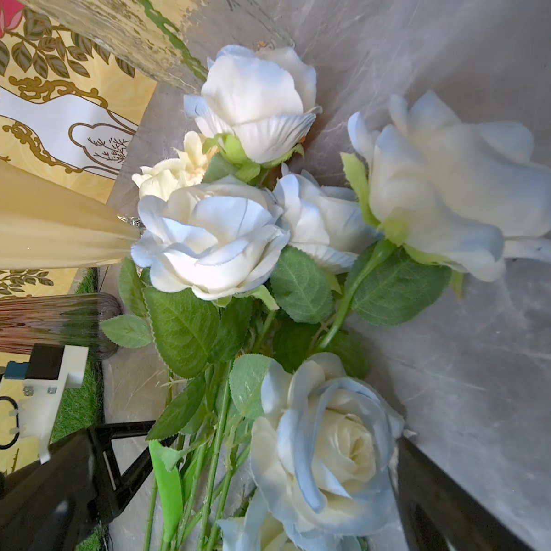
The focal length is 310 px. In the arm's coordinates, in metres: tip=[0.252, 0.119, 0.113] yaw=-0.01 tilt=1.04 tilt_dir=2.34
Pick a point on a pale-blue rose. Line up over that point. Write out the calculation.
Pale-blue rose: at (328, 444)
Where the gripper would land: (383, 412)
Gap right in the picture ≈ -0.014 m
Gap up in the picture ≈ -0.012 m
Picture right, in the arm's axes = (cos(yaw), sin(yaw)) = (cos(-0.01), sin(-0.01)) = (1.000, -0.010)
Picture up, in the arm's axes = (-sin(yaw), cos(yaw)) = (0.010, 1.000)
Move = gap right · picture right + gap up · picture up = -0.014 · (1.000, -0.010) + (-0.012) · (0.010, 1.000) = (-0.014, -0.012) m
New position = tip + move = (0.252, 0.119) + (-0.014, -0.012) = (0.238, 0.107) m
Distance to move = √((-0.014)² + (-0.012)²) = 0.018 m
Lined up before the move (within 0.02 m)? 0.018 < 0.02, so yes
